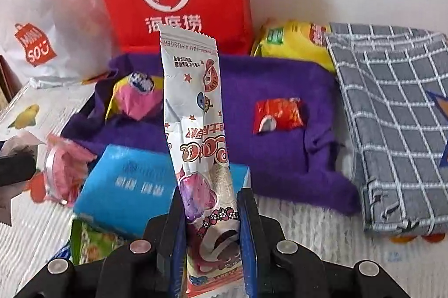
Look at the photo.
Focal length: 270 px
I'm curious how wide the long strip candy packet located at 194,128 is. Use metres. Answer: around 0.021 m
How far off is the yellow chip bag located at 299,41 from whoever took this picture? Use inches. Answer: around 15.8 in
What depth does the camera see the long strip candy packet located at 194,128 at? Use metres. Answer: around 0.097 m
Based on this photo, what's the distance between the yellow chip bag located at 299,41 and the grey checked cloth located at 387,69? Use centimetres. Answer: around 14.7 cm
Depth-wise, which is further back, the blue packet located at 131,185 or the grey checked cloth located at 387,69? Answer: the grey checked cloth
